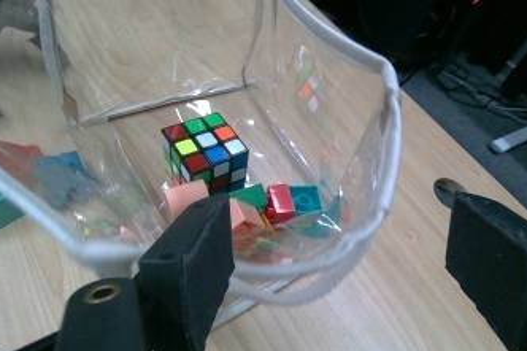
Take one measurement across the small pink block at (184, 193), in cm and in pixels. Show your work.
True span ≈ 3.3 cm
Edge pixels: (167, 206), (202, 181)
Apparent span = sqrt((202 - 167)^2 + (206 - 181)^2) = 43 px
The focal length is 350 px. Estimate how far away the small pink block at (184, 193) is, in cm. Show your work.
Distance = focal length * true span / apparent span = 350 * 3.3 / 43 = 26.9 cm
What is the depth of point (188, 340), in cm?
6.7
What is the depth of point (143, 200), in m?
0.31
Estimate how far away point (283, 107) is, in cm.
43.4
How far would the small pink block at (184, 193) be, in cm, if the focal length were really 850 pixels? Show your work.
Distance = focal length * true span / apparent span = 850 * 3.3 / 43 = 65.2 cm
